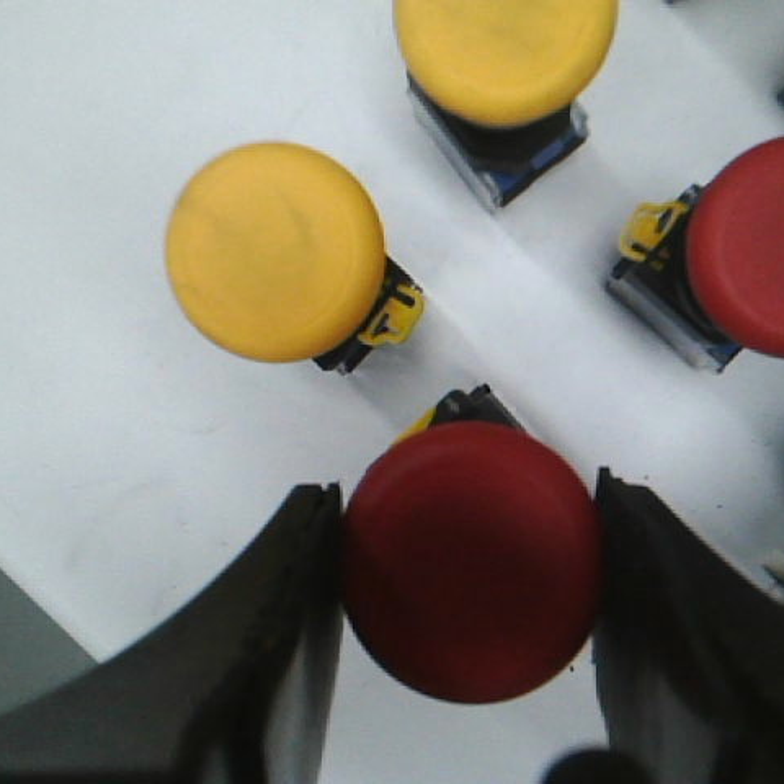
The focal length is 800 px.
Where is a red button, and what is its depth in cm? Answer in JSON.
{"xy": [474, 564], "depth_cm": 11.0}
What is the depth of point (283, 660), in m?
0.08
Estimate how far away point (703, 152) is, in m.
0.21
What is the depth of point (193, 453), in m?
0.21
